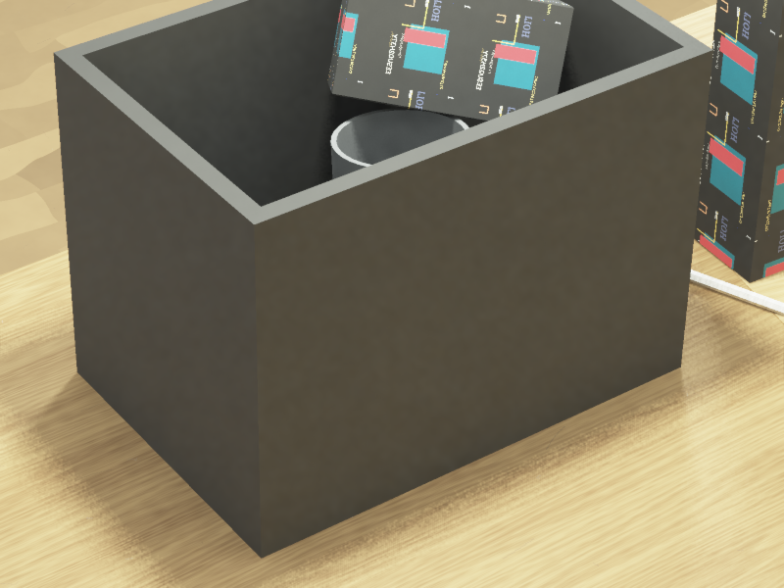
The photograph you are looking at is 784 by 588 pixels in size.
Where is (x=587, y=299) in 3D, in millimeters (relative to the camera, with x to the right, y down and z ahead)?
(111, 3, 1442)

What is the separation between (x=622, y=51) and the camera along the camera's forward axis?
4.753 ft

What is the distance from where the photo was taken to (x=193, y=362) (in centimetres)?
137.1

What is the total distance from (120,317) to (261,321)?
0.165 metres

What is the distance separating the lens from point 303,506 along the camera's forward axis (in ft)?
4.540

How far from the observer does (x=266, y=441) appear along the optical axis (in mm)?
1340

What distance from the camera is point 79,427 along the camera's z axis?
1.473 metres

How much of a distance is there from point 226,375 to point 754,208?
0.394 meters

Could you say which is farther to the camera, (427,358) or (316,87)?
(316,87)

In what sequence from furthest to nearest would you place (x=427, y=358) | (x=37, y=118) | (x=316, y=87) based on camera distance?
(x=37, y=118) → (x=316, y=87) → (x=427, y=358)

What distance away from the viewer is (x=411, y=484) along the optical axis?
1430mm

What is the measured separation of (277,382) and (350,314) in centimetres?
5.2

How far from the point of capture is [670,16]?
321.8 centimetres

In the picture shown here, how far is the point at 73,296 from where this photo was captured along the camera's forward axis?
1.480 meters

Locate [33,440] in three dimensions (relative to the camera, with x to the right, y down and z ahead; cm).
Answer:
(-20.6, 8.4, 146.3)

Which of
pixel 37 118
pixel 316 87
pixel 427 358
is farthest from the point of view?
pixel 37 118

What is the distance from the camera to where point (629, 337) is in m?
1.483

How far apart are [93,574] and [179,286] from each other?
16.3cm

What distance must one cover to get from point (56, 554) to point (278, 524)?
122mm

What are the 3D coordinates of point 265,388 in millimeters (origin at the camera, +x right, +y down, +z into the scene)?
(-66, 49, 1319)

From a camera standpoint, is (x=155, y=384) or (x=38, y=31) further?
(x=38, y=31)

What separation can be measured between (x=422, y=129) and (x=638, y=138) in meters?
0.125
